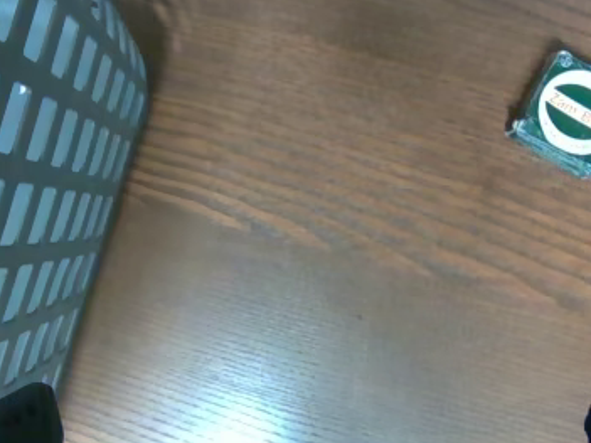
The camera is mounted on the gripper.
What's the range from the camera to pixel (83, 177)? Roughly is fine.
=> 12in
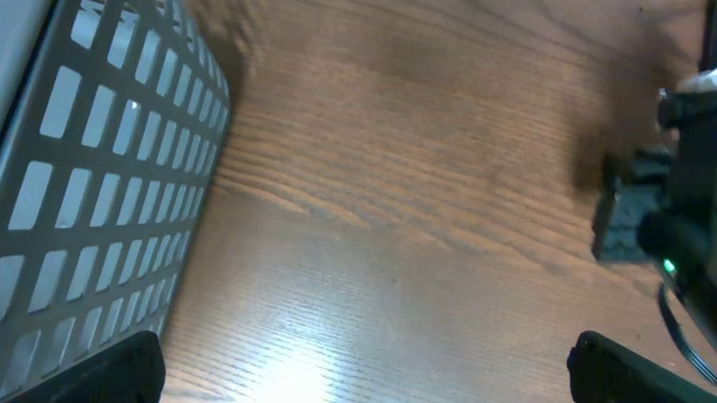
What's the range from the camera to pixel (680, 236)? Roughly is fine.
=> 10in
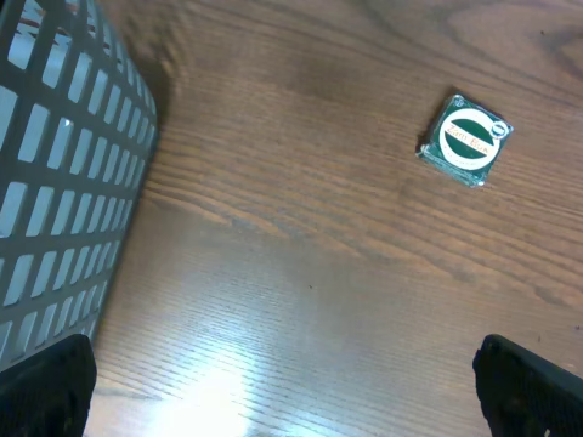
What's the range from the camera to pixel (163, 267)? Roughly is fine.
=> 15in
